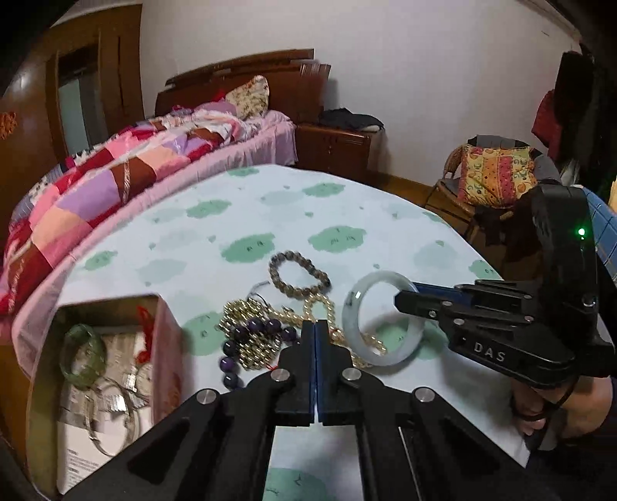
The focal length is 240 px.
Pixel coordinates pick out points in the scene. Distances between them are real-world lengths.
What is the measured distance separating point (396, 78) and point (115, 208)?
6.002 ft

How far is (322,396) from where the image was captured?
7.4 centimetres

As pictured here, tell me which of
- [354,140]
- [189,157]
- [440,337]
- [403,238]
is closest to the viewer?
[440,337]

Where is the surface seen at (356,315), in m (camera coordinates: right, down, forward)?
(0.031, 0.034, 0.159)

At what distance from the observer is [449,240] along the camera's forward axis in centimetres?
28.1

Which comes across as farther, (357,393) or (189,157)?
(189,157)

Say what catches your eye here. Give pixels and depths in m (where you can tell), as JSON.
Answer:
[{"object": "bright cushion", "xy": [494, 177], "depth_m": 0.753}, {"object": "green bangle", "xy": [83, 355]}]

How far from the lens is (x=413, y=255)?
0.265 m

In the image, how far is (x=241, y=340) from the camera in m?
0.177

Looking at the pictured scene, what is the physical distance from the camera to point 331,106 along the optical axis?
61.33 inches

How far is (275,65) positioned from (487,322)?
6.621 feet

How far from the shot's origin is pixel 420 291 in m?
0.181

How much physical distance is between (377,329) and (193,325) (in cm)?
16.9

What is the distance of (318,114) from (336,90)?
0.316 meters

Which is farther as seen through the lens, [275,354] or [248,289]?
[248,289]

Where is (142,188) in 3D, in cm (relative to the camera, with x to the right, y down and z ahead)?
(-65.4, -30.0, 71.4)

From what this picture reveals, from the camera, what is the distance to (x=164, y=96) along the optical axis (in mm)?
1747

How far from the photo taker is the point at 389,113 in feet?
4.680
